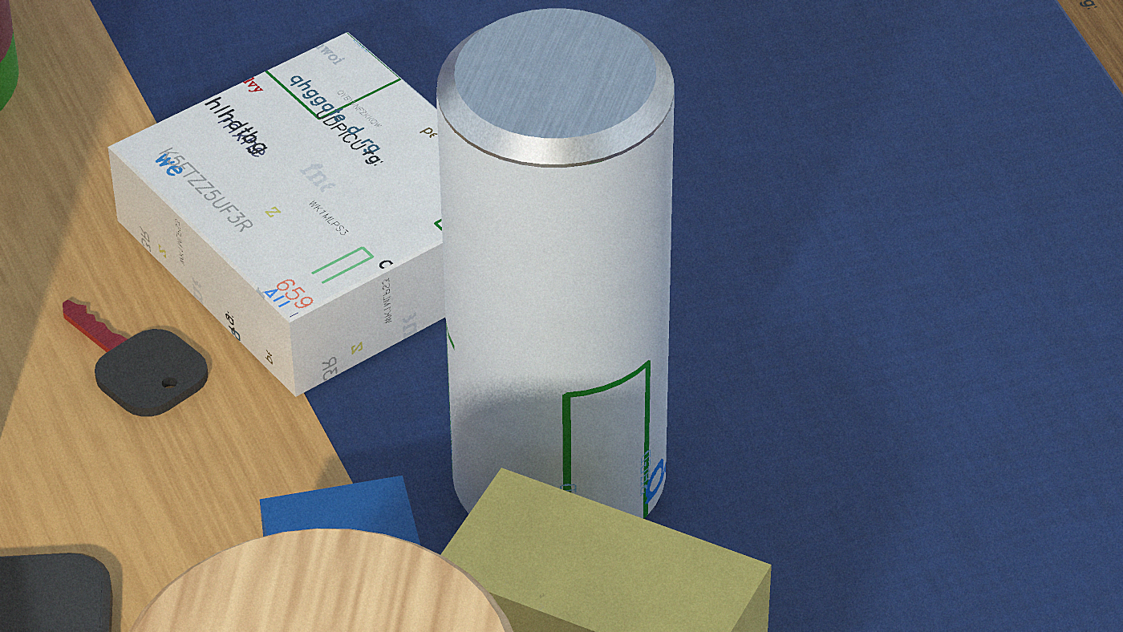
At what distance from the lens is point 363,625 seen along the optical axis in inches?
24.57

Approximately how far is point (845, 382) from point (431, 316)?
10.9 centimetres

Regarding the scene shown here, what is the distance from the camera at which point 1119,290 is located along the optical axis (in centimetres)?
88.9

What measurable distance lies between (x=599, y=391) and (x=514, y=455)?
0.097 ft

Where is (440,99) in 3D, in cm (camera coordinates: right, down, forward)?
(-2.7, -4.8, 74.6)

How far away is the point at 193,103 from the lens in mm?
946

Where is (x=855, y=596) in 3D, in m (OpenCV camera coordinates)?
(0.071, 0.068, 0.813)

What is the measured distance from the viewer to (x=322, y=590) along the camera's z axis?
630 mm

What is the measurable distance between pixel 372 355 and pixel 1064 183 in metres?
0.199

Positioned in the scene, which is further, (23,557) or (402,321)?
(402,321)

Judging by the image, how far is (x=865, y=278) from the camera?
0.893m

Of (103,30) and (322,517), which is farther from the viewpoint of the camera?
(103,30)

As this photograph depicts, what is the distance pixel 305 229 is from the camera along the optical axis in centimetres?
86.6

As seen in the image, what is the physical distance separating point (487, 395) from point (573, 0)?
0.724ft

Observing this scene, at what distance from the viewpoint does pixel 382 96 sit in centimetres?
90.4

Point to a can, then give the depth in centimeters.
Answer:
[557, 255], 74.9 centimeters

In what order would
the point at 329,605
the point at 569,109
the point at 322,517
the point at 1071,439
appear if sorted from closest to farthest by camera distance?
the point at 329,605 → the point at 569,109 → the point at 322,517 → the point at 1071,439

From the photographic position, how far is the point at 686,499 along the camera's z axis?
83.6cm
